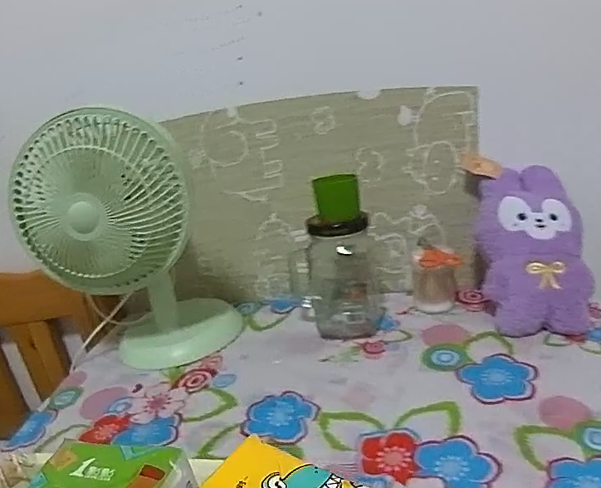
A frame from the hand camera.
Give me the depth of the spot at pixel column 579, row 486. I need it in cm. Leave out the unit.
31.3
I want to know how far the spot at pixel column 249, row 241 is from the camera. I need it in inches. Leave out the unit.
29.2
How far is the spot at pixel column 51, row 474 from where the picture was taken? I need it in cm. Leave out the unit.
13.7
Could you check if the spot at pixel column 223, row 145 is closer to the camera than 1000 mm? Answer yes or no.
Yes.
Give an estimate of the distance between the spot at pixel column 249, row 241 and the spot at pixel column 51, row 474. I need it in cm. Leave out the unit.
61.0
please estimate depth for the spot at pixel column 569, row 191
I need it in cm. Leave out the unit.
63.9
